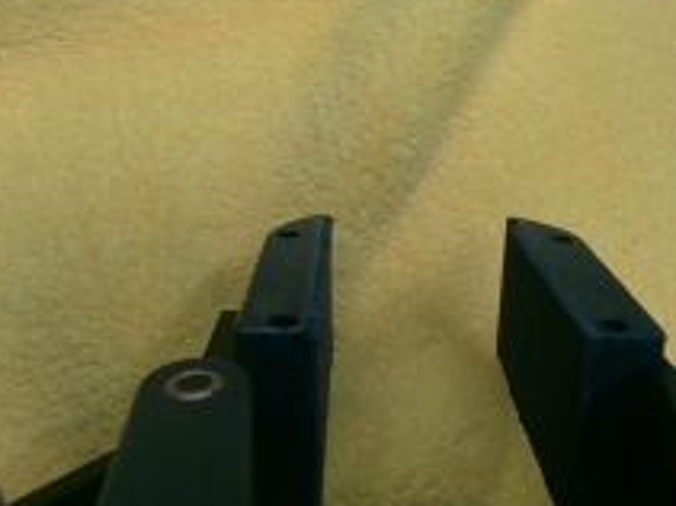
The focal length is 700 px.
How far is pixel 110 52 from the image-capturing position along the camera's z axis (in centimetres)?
13.7

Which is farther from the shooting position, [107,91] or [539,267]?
[107,91]

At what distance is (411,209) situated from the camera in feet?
0.419

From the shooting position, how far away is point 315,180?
0.421 feet

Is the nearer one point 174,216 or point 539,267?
point 539,267

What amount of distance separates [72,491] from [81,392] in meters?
0.039

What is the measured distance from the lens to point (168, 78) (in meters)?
0.137

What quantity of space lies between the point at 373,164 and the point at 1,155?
0.066 meters

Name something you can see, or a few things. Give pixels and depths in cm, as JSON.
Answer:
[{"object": "cloth", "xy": [72, 94], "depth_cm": 13.1}]

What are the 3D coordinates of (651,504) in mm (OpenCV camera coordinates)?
(32, 25, 69)

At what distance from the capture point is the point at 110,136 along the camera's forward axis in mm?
128

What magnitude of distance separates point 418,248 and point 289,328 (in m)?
0.052

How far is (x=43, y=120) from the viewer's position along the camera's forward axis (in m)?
0.127

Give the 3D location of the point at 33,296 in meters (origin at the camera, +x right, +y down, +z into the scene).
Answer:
(-0.046, 0.007, 0.107)

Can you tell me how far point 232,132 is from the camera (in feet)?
0.433

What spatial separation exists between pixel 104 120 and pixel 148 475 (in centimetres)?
8.8

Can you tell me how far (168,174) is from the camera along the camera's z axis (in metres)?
0.126
